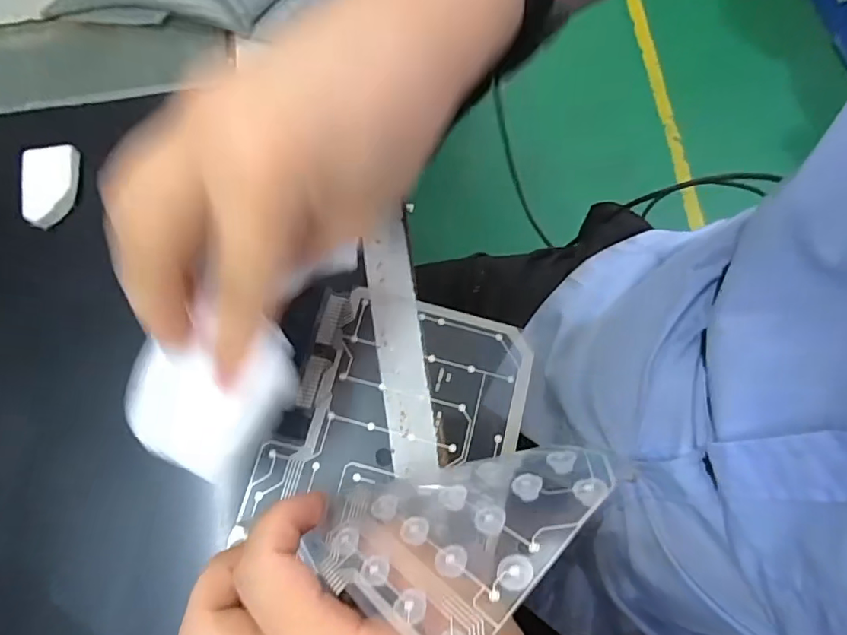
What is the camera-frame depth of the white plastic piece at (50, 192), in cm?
26.2
